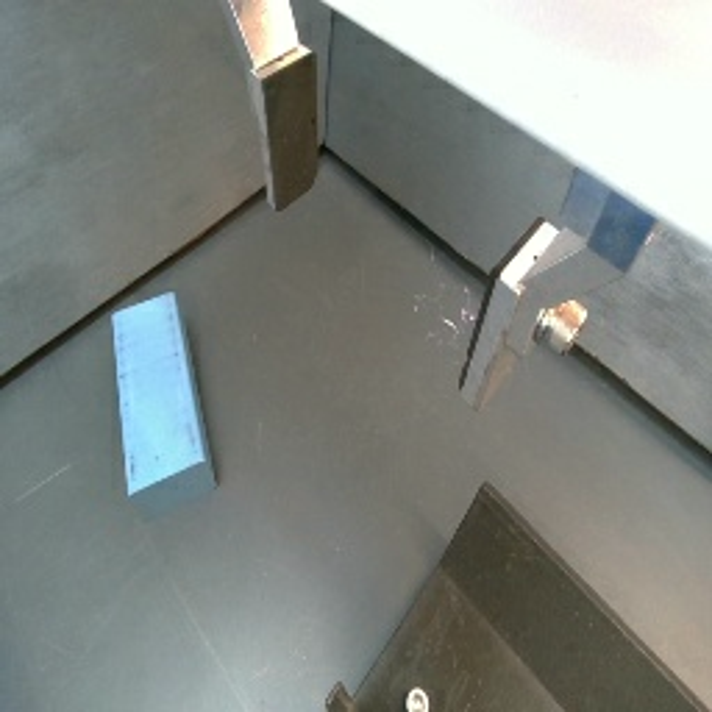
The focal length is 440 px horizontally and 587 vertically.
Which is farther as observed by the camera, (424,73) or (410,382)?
(424,73)

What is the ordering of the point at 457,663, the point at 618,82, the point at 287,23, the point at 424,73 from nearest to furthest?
1. the point at 618,82
2. the point at 287,23
3. the point at 457,663
4. the point at 424,73

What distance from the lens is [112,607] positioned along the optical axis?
0.217 metres

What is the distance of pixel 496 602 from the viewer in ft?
0.675

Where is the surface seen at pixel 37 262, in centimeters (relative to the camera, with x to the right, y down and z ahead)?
(-20.1, -4.7, 28.0)

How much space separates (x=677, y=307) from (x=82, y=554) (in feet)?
1.159

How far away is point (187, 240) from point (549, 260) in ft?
0.952

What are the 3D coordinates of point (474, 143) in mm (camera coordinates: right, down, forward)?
(93, -119, 319)

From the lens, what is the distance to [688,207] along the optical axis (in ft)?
0.200

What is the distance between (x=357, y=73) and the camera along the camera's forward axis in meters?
0.371

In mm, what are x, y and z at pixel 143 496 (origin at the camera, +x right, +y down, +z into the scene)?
(-105, 53, 223)

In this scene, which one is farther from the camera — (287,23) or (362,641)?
(362,641)

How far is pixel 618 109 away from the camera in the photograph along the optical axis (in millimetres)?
63

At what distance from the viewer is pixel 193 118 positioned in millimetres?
327

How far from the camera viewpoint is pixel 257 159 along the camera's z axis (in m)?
0.356

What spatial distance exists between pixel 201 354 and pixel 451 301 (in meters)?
0.177

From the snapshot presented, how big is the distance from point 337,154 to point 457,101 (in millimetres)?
109

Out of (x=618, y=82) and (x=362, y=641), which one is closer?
(x=618, y=82)

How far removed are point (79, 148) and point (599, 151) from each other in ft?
1.058

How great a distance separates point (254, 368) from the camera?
0.286 meters

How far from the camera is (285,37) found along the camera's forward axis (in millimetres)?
146

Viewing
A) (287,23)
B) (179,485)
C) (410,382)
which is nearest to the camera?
(287,23)

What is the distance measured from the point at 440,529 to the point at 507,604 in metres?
0.045
